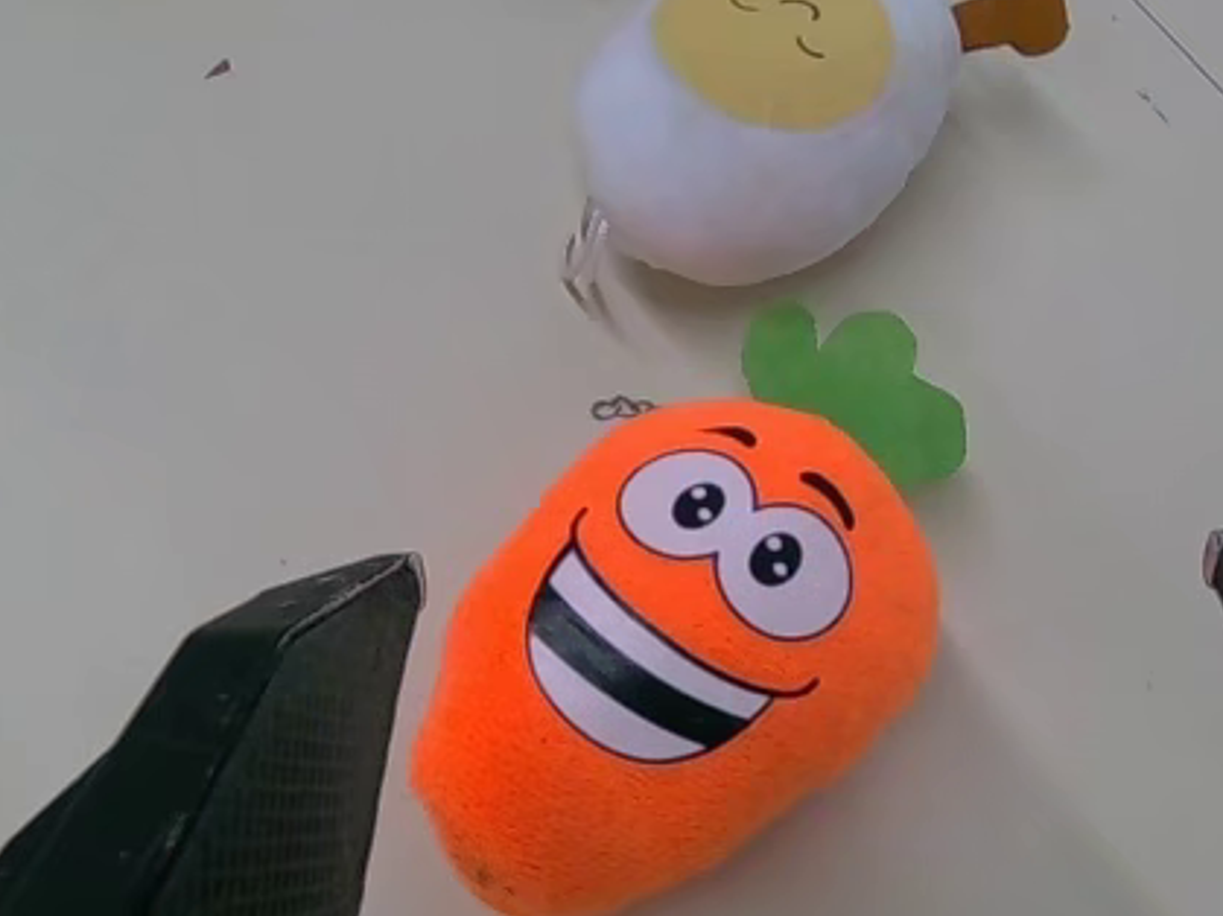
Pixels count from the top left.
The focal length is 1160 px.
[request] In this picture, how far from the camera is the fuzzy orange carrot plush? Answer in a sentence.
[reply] The depth is 0.152 m.
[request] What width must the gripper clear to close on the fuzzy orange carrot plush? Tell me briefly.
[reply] Somewhere near 0.059 m.
